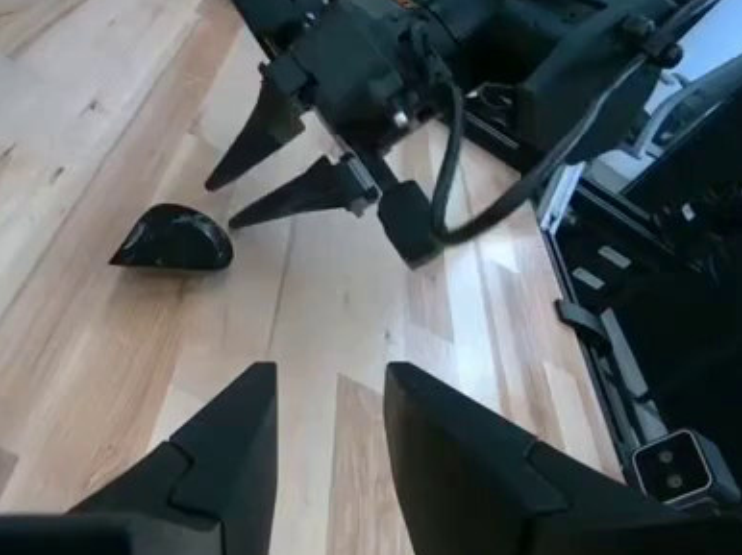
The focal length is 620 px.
sideways offset the small glossy black teardrop-shaped plate at (179,241) vs gripper
(Unit: m) Reply in plain English. -> 0.061 meters to the left to line up with the small glossy black teardrop-shaped plate at (179,241).
How far must you still advance to be level with the small glossy black teardrop-shaped plate at (179,241) in m? Reply in plain English. -> 0.208 meters more.
